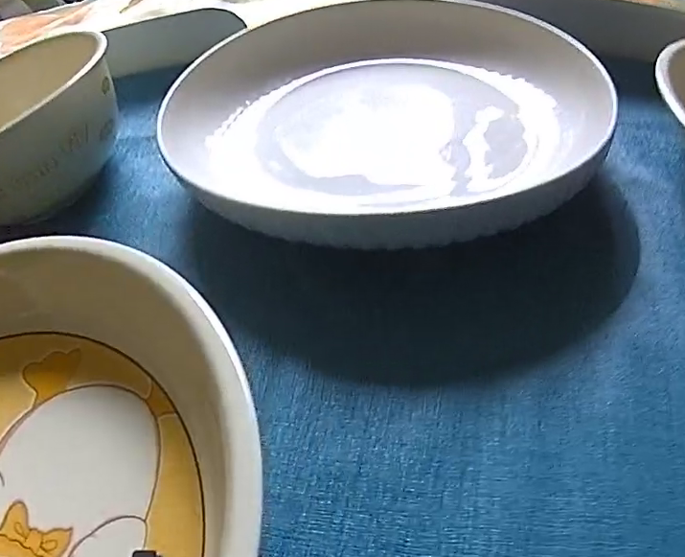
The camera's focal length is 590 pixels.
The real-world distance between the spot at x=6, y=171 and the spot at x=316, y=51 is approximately 15.8 centimeters.
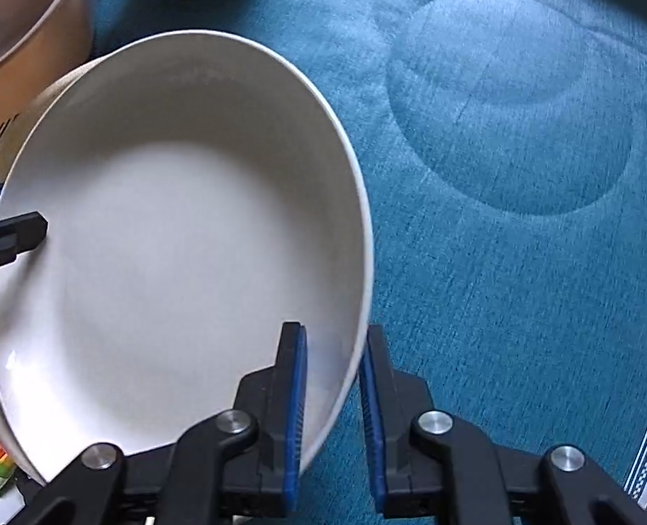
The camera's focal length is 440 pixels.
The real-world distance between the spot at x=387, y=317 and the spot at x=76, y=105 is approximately 15.5 centimeters.
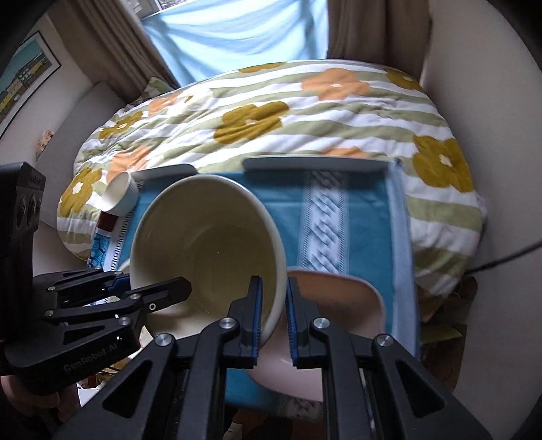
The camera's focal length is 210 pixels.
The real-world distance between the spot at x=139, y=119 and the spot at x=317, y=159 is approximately 116.4 centimeters.
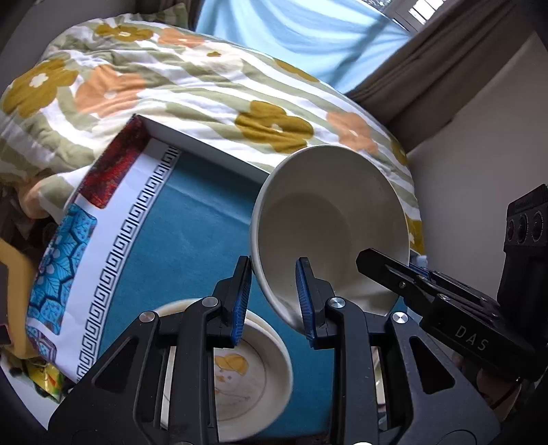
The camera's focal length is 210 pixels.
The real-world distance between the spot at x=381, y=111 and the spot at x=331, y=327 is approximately 139.9 centimeters.
